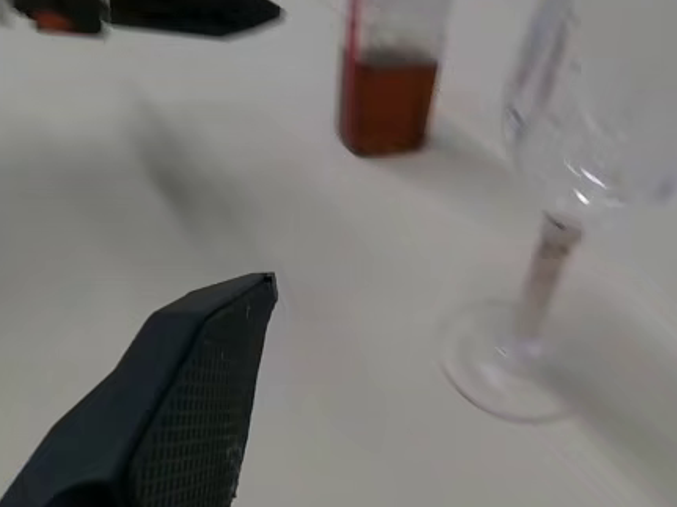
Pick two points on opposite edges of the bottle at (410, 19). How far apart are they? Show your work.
Real size: about 5.8 cm
Opposite edges: (349, 9), (445, 25)
Size in pixels = sqrt((445 - 349)^2 + (25 - 9)^2) = 97 px
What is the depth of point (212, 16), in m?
0.321
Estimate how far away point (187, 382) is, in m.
0.068
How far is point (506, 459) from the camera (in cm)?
23.0
